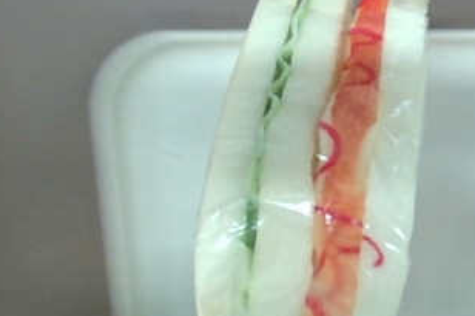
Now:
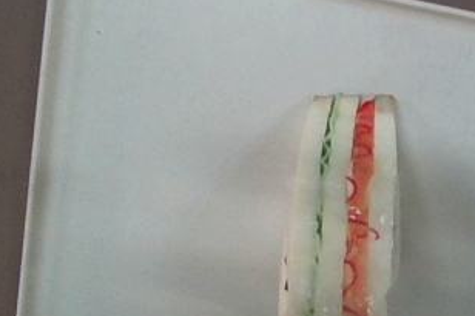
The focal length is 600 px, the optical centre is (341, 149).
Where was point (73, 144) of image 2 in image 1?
[160, 295]
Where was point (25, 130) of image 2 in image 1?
[95, 289]
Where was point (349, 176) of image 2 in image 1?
moved
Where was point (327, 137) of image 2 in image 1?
moved
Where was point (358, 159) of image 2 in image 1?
moved
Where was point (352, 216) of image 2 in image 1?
moved
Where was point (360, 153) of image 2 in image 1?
moved
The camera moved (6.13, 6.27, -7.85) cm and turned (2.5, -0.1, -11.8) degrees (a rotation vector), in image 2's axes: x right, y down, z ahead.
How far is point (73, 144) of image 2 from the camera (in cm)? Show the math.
Match in image 1: (160, 295)
Lens distortion: small
Without the rotation = (160, 295) rotated by (-2.5, 0.1, 11.8) degrees = (130, 282)
Shift in y = 282 − 144 = 138 px
Pixels from centre = 282 − 149 = 133 px
Depth = (focal length × move down − pixels from centre × move ahead) ÷ shift = (600 × 6.27 − 133 × (-7.85)) ÷ 138 = (3762 − (-1044.05)) ÷ 138 = 4806.05 ÷ 138 = 34.8 cm
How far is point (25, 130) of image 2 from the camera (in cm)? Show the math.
Match in image 1: (95, 289)
Lens distortion: small
Without the rotation = (95, 289) rotated by (-2.5, 0.1, 11.8) degrees = (68, 263)
Shift in y = 263 − 130 = 133 px
Pixels from centre = 263 − 149 = 114 px
Depth = (focal length × move down − pixels from centre × move ahead) ÷ shift = (600 × 6.27 − 114 × (-7.85)) ÷ 133 = (3762 − (-894.9)) ÷ 133 = 4656.9 ÷ 133 = 35.0 cm
